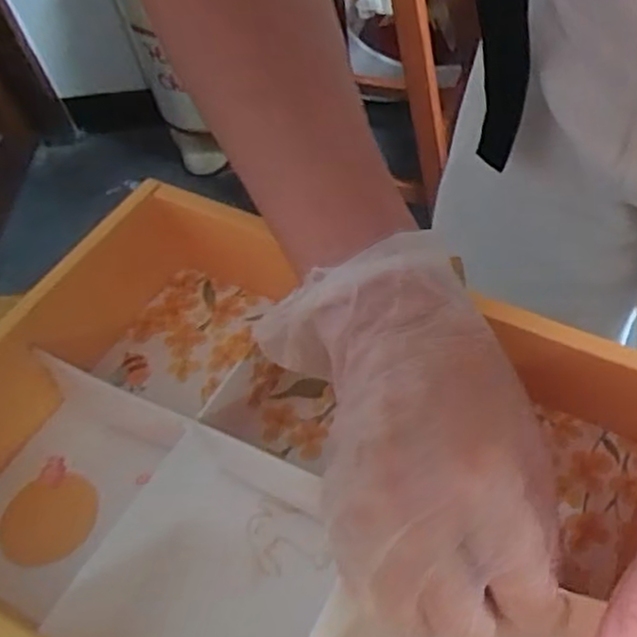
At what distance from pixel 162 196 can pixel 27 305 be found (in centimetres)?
7.6

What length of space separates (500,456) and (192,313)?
196mm

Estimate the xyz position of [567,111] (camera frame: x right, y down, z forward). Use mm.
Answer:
(155, -127, 420)

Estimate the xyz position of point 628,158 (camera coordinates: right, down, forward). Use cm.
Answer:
(18.3, -9.4, 39.6)

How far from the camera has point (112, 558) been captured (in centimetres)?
26.8

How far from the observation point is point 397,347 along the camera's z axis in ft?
0.747

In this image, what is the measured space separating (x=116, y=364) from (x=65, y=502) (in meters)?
0.064

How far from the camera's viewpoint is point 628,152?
0.393 meters

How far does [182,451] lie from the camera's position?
0.920 ft

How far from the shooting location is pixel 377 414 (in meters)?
0.223

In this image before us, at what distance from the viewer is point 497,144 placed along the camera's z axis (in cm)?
45.8

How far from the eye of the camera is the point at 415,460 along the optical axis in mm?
201

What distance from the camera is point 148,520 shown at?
0.278m

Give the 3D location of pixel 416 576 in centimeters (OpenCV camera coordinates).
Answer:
(2.9, 7.3, 20.6)

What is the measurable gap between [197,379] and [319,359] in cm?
8.7

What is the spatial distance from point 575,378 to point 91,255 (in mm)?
214

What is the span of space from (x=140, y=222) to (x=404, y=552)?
202 mm

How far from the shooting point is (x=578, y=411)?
295mm
